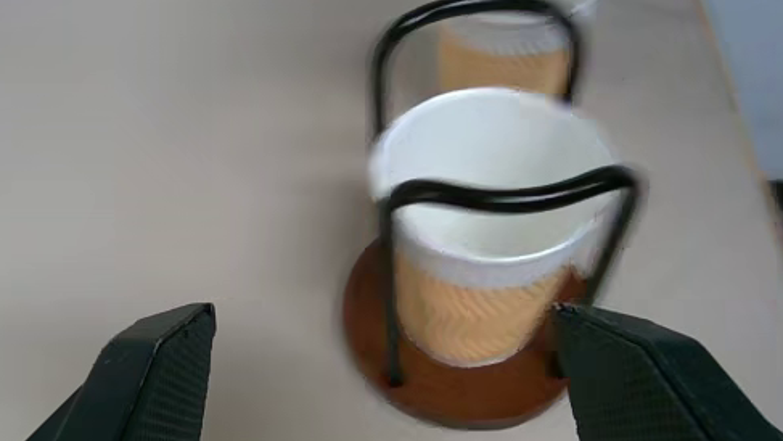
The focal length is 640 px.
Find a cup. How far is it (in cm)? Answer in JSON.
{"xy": [479, 277], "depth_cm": 20.3}
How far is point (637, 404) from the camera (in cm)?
7.7
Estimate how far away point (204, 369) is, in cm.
9.8
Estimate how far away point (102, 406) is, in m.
0.069
